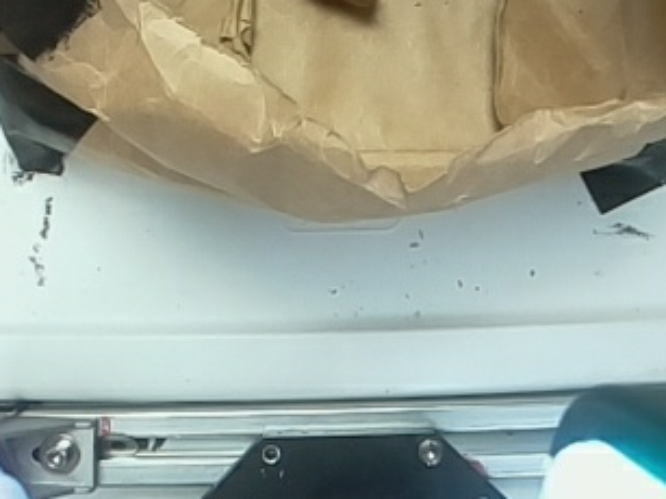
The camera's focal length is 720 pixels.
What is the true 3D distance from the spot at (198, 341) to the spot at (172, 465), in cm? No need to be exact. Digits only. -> 5
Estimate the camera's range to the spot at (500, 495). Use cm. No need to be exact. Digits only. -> 27
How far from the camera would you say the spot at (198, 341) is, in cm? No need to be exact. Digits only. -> 28
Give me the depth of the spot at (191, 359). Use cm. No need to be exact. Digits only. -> 28
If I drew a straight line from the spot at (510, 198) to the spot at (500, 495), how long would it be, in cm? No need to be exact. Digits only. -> 11
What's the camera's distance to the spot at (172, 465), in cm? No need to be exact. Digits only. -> 28
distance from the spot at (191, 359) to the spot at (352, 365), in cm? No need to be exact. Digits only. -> 6
